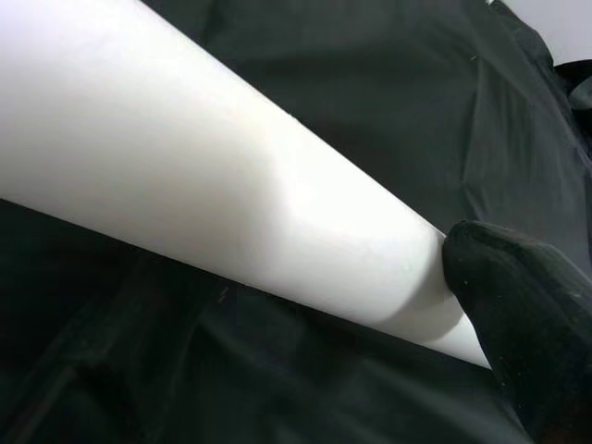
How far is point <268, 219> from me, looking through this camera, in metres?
0.066 m
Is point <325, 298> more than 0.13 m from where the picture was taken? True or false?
false
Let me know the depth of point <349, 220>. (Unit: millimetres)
75 mm
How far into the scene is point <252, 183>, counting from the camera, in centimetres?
6.3 cm
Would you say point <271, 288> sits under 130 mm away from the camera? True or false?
true
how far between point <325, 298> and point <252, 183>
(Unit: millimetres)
31 mm
